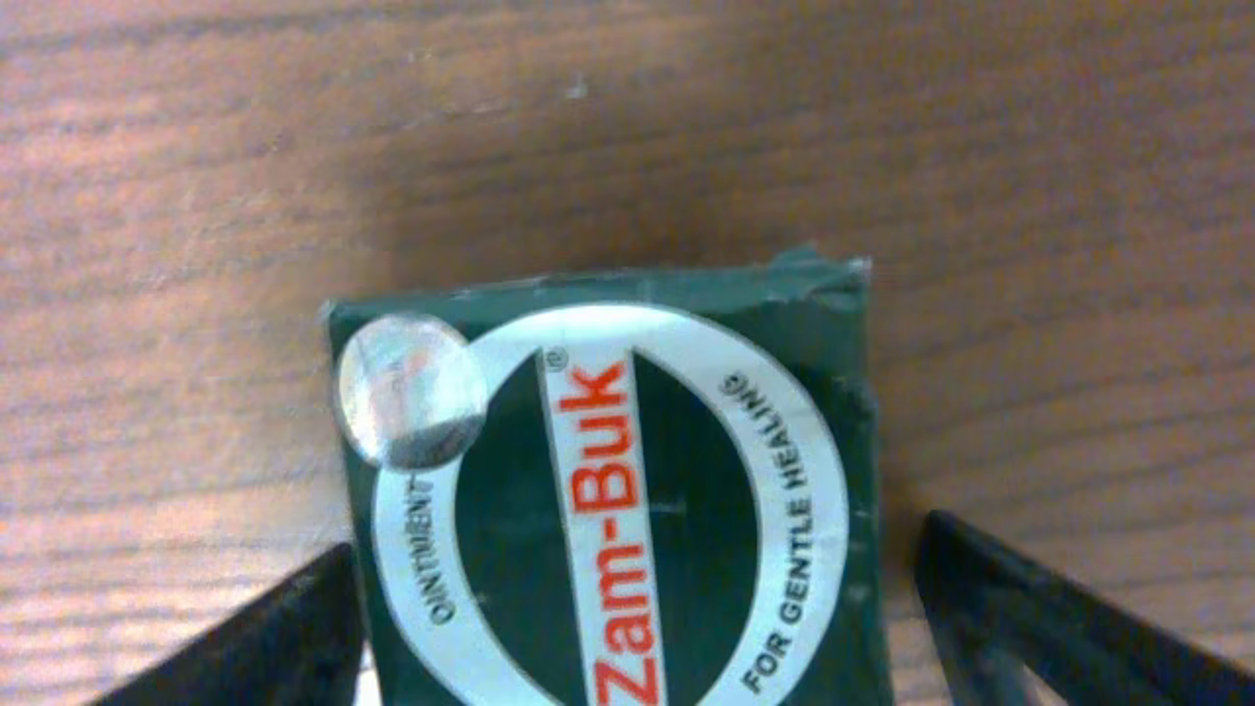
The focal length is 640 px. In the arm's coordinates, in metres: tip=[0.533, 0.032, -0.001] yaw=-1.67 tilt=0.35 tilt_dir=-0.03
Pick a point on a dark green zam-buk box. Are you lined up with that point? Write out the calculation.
Dark green zam-buk box: at (624, 559)
Spot straight below the gripper: (620, 583)
Offset right in the image ≈ 0.002 m
Offset up in the image ≈ 0.012 m
Image right, in the arm's axes = (cos(yaw), sin(yaw)) = (cos(-1.67), sin(-1.67)) = (-0.099, -0.995)
Image up, in the arm's axes = (-sin(yaw), cos(yaw)) = (0.995, -0.099)
Move = offset right × image right + offset up × image up = 0.002 × (-0.099, -0.995) + 0.012 × (0.995, -0.099) = (0.012, -0.003) m
Goal = tip + move = (0.533, 0.032) + (0.012, -0.003) = (0.545, 0.029) m
Distance to move = √(0.012² + (-0.003)²) = 0.012 m
Lined up (within 0.02 m)? 0.012 < 0.02, so yes
